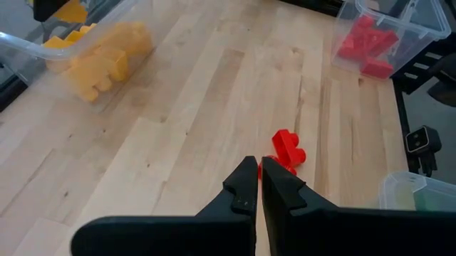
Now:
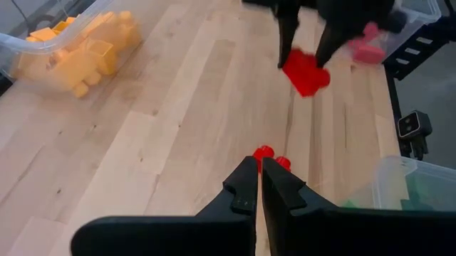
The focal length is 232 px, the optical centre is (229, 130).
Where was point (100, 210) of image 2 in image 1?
[106, 214]
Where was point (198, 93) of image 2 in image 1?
[206, 102]
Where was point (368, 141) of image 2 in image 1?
[375, 155]
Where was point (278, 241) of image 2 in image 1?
on the gripper
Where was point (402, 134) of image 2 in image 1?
[410, 149]
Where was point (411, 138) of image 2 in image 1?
[420, 153]
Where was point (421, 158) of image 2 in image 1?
[430, 174]
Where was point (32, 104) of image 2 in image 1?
[45, 108]
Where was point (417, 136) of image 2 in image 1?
[425, 152]
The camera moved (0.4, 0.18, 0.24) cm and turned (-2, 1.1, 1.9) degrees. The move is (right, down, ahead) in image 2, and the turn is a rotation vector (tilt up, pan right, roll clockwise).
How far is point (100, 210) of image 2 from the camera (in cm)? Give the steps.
Match in image 1: (106, 214)
Lens distortion: small
Corrected for the turn = (106, 214) rotated by (2, -1.1, -1.9) degrees = (105, 210)
Shift in x = 105 − 100 = 5 px, too small to triangulate
Depth by eye ≈ 32.4 cm
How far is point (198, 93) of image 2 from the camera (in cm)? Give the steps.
Match in image 1: (206, 102)
Lens distortion: small
Corrected for the turn = (206, 102) rotated by (2, -1.1, -1.9) degrees = (200, 95)
Shift in x = 200 − 198 = 2 px, too small to triangulate
Depth by eye ≈ 45.2 cm
